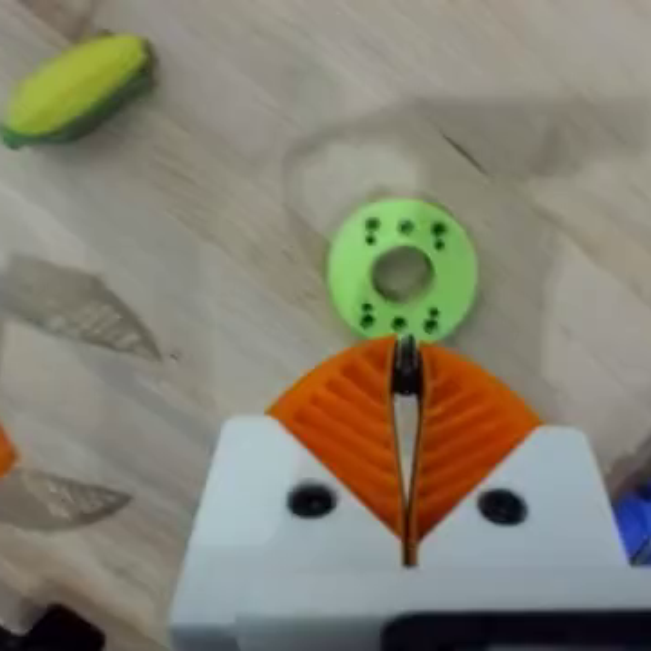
Input: Can you estimate how long the yellow vegetable seen at <75, 91> is?
Output: ~3.7 inches
